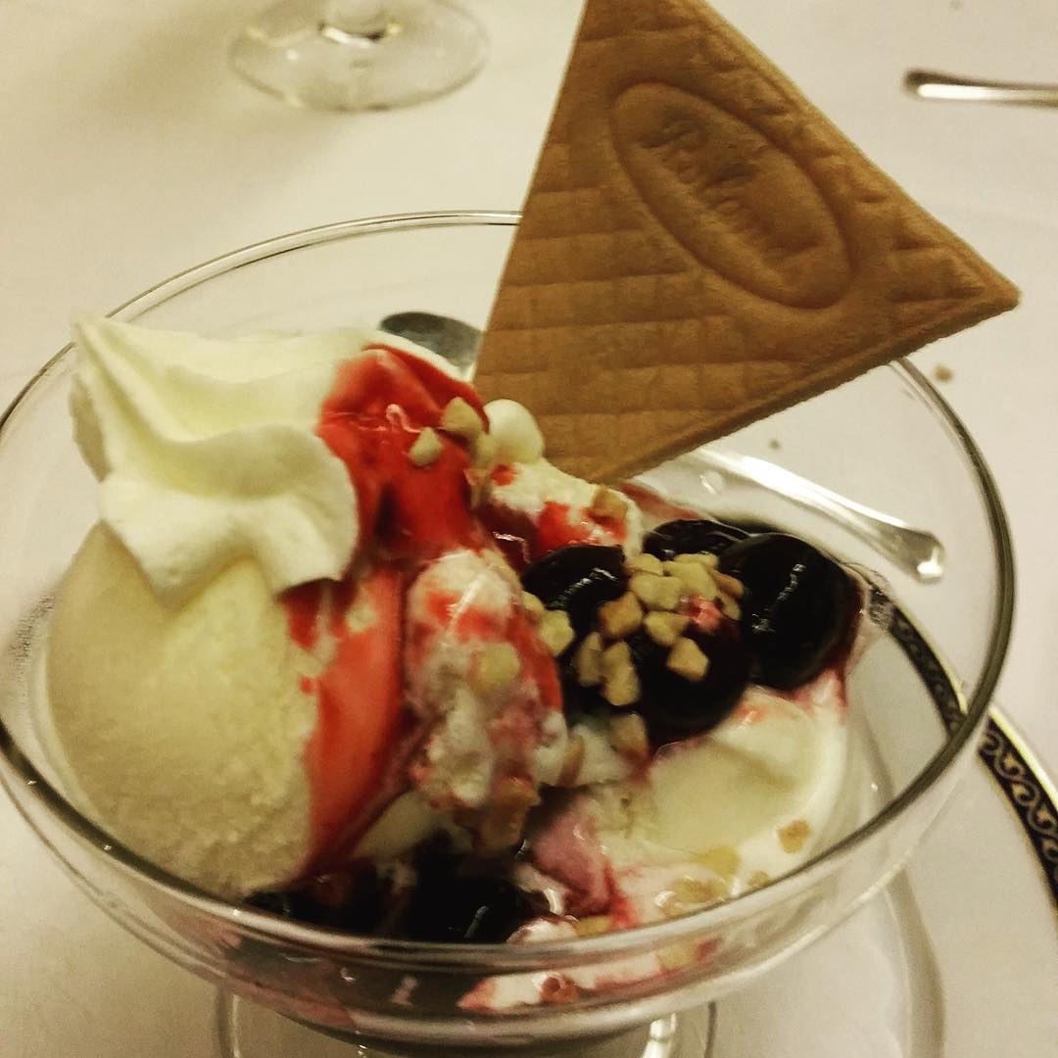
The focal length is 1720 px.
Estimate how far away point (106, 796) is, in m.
0.200
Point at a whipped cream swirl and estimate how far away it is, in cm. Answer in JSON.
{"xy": [216, 450], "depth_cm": 19.8}
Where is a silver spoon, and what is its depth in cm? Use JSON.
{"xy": [713, 460], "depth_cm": 29.1}
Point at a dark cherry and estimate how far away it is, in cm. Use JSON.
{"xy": [791, 606], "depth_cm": 21.3}
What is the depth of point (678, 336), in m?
0.230
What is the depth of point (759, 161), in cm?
21.9
